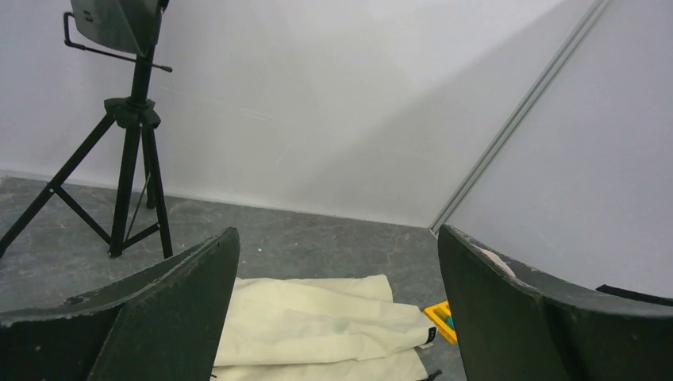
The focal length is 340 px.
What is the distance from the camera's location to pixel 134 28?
0.408 m

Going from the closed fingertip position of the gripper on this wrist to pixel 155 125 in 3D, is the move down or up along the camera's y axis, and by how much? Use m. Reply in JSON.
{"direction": "up", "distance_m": 0.108}

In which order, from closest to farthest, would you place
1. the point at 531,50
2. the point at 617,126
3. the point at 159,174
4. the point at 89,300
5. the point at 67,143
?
the point at 89,300 < the point at 159,174 < the point at 67,143 < the point at 617,126 < the point at 531,50

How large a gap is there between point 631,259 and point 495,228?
33.3 cm

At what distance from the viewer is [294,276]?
73.7 cm

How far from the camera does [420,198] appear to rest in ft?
3.640

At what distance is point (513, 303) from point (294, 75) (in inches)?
28.51

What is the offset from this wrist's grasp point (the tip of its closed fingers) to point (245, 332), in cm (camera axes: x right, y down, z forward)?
(-14.6, 19.8, 37.4)

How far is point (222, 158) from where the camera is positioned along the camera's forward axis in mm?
792

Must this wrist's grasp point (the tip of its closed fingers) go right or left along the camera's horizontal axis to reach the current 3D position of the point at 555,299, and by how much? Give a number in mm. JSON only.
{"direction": "right", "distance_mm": 47}

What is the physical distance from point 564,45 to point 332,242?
0.817 metres

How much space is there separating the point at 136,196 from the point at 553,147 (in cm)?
102.9

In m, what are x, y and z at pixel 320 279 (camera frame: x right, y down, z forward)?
(-0.047, 0.189, 0.741)

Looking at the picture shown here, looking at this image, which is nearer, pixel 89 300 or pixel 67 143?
pixel 89 300

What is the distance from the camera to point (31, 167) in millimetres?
666

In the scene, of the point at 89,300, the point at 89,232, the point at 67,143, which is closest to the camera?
the point at 89,300

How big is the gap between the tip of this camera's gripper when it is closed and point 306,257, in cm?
67.6

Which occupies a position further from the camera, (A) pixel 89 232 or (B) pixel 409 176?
(B) pixel 409 176

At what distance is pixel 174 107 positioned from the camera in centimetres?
69.2

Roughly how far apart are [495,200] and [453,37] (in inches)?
19.47

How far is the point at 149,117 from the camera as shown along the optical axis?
1.464 feet

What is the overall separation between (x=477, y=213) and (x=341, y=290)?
1.892ft

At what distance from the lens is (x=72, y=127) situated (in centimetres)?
64.9

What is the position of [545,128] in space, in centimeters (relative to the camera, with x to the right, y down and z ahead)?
(56.1, -17.5, 93.8)

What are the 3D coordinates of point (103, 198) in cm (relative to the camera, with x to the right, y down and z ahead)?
(-48.0, 1.5, 68.5)

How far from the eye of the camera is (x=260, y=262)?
731 millimetres

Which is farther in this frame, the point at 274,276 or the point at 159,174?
the point at 274,276
